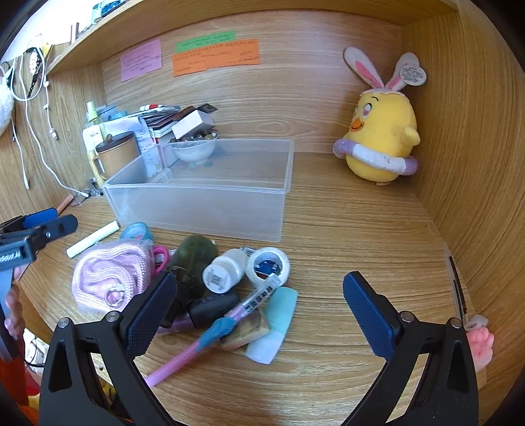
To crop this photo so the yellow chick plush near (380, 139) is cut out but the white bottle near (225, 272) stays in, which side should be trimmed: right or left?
right

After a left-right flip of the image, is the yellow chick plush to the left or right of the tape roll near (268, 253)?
left

